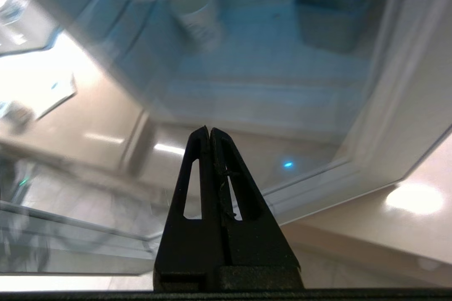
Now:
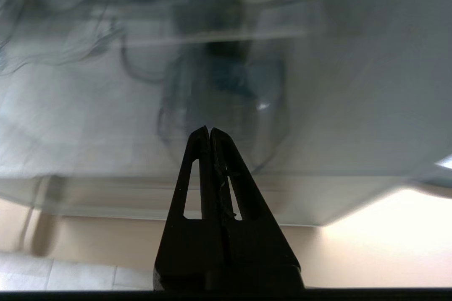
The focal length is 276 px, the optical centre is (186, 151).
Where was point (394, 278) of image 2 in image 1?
out of view
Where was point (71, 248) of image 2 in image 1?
[162, 167]
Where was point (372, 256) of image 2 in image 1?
out of view
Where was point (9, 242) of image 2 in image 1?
[119, 156]
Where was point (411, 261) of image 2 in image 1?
out of view
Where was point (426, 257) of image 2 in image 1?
out of view
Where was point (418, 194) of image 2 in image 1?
out of view
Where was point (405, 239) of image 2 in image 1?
out of view
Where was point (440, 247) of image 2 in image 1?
out of view
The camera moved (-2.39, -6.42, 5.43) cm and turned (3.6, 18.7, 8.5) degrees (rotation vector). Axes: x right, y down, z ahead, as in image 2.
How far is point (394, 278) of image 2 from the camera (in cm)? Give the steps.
In image 1: out of view, so can't triangulate
Estimated depth ≈ 31.2 cm
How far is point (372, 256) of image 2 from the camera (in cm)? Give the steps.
In image 1: out of view, so can't triangulate
Estimated depth ≈ 32.3 cm
